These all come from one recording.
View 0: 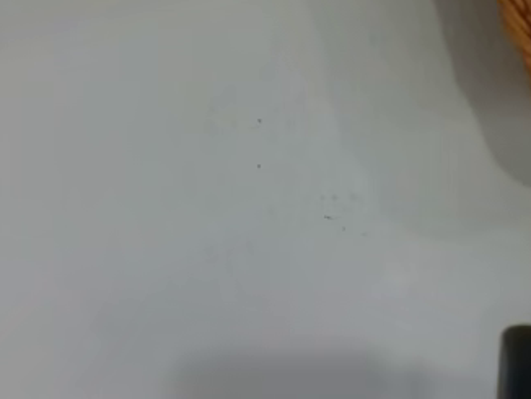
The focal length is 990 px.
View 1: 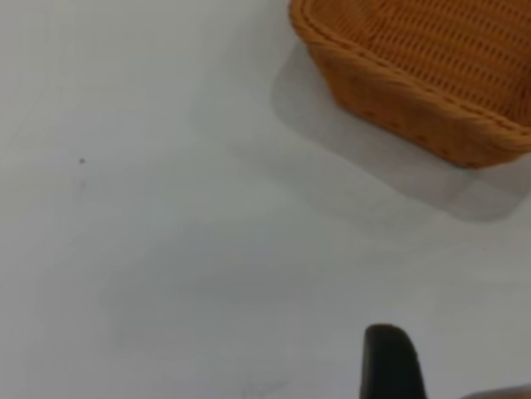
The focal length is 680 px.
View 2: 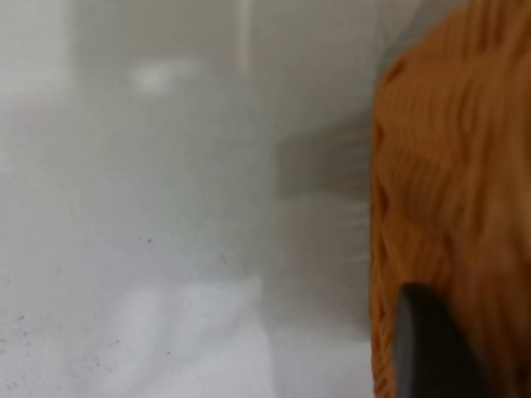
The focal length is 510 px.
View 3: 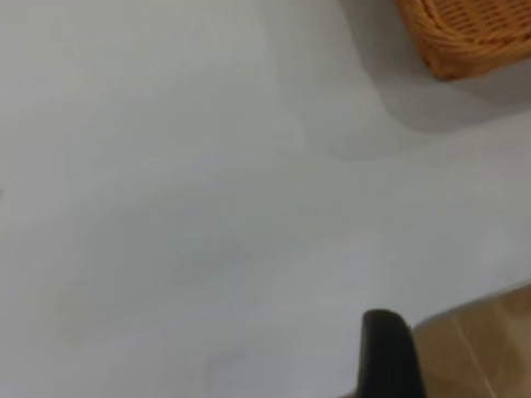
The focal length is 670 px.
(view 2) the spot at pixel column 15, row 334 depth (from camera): 7 inches
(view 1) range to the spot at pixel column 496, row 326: 17 inches
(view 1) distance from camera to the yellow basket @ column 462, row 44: 21 inches
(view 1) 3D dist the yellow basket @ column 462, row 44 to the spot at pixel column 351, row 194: 6 inches
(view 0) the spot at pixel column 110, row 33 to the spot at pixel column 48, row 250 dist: 4 inches
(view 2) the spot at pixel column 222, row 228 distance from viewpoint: 7 inches
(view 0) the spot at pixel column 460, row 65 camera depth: 20 inches
